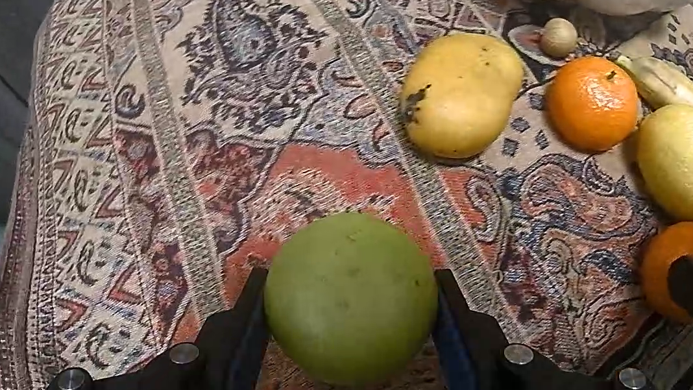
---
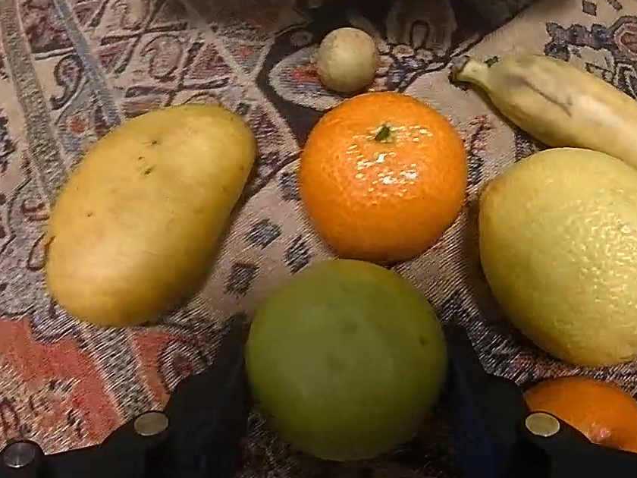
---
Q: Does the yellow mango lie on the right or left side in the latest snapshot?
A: left
